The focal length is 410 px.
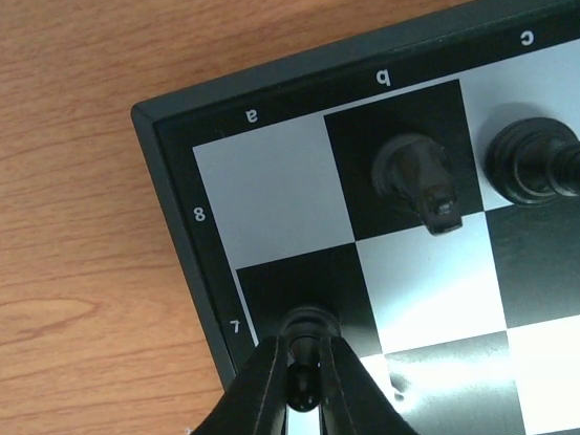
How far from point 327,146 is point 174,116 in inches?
1.49

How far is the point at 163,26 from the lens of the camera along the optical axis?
0.111 metres

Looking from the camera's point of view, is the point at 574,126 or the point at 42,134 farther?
the point at 42,134

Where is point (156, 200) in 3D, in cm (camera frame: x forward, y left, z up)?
(12.2, 3.9, 0.5)

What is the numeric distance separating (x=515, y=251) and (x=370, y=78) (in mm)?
54

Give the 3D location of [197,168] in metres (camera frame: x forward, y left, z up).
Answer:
(0.102, 0.023, 0.012)

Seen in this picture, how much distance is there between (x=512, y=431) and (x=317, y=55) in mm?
109

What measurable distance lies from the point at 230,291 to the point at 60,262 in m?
0.061

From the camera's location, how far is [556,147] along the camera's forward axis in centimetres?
7.5

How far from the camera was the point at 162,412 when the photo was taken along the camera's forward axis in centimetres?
13.8

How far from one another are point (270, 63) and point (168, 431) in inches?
4.82

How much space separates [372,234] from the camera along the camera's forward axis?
3.96 inches

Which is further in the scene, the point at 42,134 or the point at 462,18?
the point at 42,134

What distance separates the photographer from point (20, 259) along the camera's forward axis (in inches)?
5.17

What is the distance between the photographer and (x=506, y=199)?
0.095m

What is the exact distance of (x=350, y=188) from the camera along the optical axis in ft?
0.323

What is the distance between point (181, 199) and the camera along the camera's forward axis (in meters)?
0.104

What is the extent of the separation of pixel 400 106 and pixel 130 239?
0.284ft

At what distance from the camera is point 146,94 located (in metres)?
0.115

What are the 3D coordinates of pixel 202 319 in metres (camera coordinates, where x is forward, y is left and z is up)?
(0.112, 0.023, -0.027)
